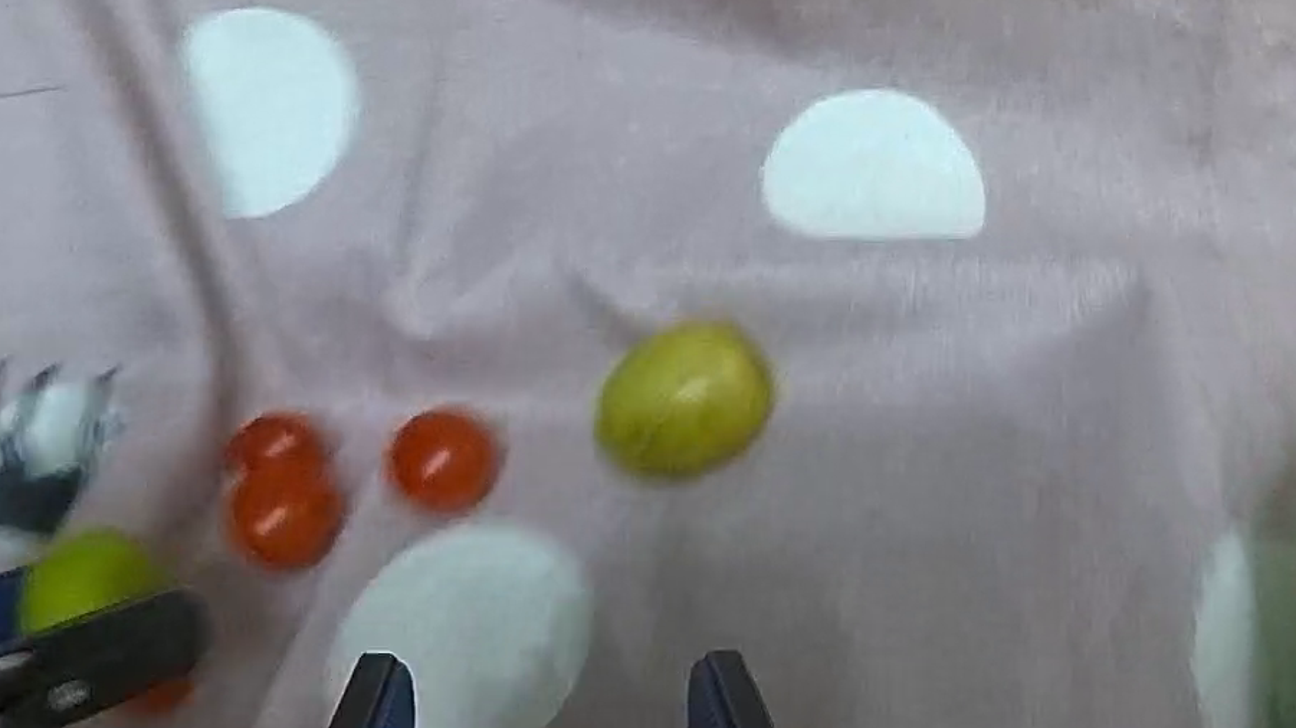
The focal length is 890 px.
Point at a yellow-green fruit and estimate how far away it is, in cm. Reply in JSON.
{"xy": [686, 399], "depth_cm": 20.9}
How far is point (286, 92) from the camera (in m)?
0.26
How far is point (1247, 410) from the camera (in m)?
0.16
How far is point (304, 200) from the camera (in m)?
0.27
